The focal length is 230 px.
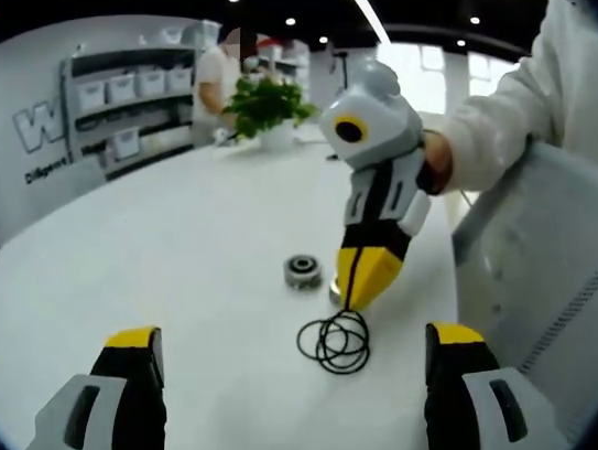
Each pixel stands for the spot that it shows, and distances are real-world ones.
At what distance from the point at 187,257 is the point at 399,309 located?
0.890ft

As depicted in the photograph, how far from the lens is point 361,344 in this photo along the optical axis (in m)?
0.178

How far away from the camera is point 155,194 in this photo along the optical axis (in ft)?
1.781

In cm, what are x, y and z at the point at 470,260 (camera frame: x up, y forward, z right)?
(-5.3, 27.3, 25.0)

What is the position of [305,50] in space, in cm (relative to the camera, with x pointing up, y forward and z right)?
(355.8, 384.3, 17.3)

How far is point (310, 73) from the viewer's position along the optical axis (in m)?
4.193

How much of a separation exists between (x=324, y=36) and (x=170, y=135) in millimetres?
3899

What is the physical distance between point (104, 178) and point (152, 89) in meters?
1.304

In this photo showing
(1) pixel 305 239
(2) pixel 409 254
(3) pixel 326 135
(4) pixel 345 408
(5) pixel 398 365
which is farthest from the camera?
(1) pixel 305 239

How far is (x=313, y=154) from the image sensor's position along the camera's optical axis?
0.785 meters

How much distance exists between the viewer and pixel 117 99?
134.4 centimetres

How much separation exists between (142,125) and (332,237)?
274.8 cm

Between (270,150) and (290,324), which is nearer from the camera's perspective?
(290,324)

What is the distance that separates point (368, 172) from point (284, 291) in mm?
147

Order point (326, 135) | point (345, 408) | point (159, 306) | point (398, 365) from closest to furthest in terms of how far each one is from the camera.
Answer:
point (345, 408)
point (398, 365)
point (326, 135)
point (159, 306)

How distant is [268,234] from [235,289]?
0.116 meters

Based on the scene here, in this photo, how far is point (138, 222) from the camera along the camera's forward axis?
1.326ft

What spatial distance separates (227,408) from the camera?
12.9 cm

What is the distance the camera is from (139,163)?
79.67 inches

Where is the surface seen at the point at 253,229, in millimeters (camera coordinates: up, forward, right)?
(-8, 358, -70)

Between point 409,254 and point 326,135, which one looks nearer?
point 326,135

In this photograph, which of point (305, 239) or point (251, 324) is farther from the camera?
point (305, 239)

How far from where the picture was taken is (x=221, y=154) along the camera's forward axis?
90.4 centimetres
